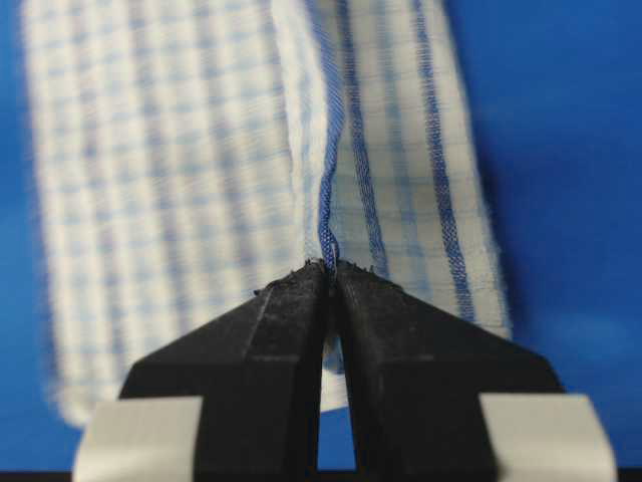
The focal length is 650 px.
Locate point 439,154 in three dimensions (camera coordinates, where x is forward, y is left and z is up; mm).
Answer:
(237, -45, 35)

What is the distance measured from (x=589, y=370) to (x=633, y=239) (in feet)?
0.154

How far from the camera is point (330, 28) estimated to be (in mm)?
252

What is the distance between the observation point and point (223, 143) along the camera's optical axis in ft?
0.802

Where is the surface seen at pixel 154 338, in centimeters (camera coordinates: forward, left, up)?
(23.6, 5.9, -3.2)

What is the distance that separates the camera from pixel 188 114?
0.249 metres

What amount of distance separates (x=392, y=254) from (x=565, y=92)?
85 millimetres

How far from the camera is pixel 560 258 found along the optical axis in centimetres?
22.4

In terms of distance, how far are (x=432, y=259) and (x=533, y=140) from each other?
56mm

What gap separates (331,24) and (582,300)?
138 mm

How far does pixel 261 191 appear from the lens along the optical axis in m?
0.238

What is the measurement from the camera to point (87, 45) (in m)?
0.263

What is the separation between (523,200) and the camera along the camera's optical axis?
23.0cm

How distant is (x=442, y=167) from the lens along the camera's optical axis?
0.774 feet

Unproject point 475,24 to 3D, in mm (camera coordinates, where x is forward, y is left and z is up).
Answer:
(245, -60, 85)

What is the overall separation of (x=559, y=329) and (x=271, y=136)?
12.2cm

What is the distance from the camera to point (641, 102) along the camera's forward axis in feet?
0.754

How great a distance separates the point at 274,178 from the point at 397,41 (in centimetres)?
7.1
